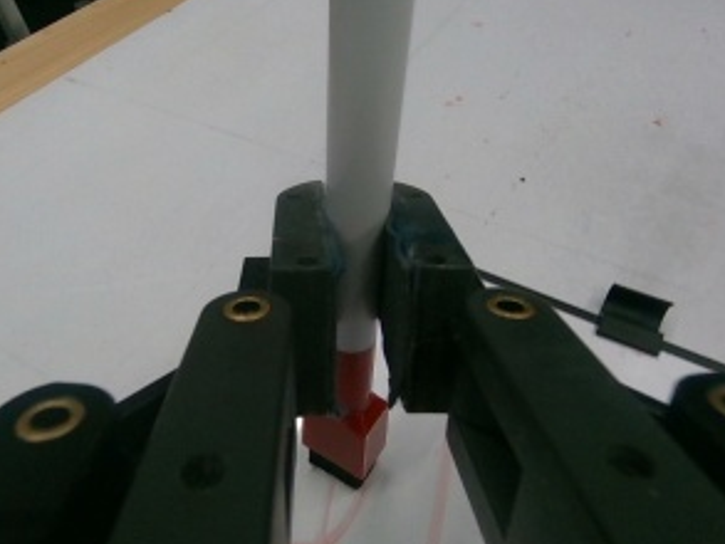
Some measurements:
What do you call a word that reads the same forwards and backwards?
Such a word is called a palindrome.

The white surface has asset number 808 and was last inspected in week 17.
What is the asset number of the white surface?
The asset number of the white surface is 808.

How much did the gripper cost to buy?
Can't tell from the photo.

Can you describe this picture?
A dark gripper holds a pale rod with a red end above a white surface that has some faint red marks on it.

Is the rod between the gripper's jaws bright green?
No, it isn't.

Which is further off, the point at (184, 270) or the point at (181, 92)? Tell me briefly.
My answer is the point at (181, 92).

closer to camera: the board at pixel (392, 515) or the point at pixel (367, 117)? Tell me briefly.
The nearer one is the point at pixel (367, 117).

